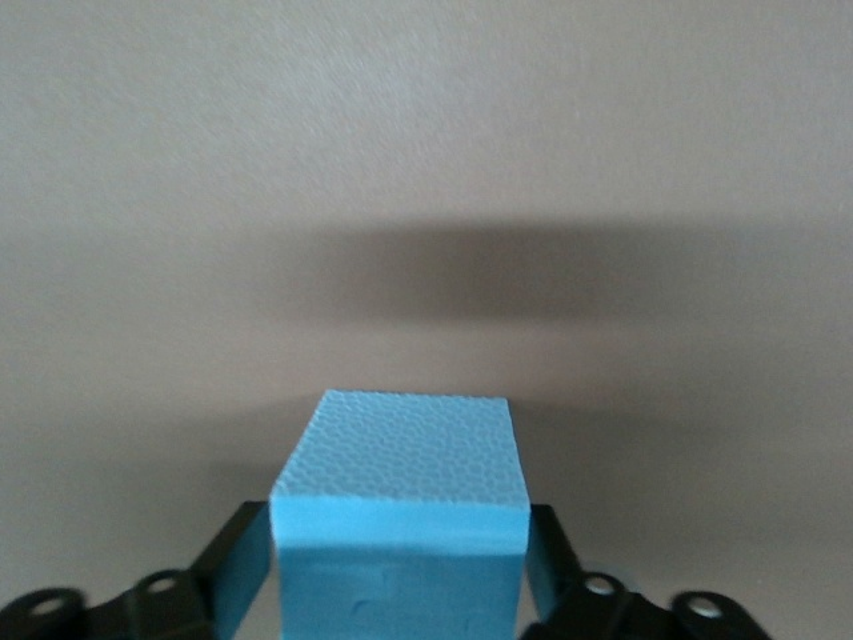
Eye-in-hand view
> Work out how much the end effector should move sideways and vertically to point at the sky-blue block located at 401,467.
0.3 cm right, then 3.1 cm up
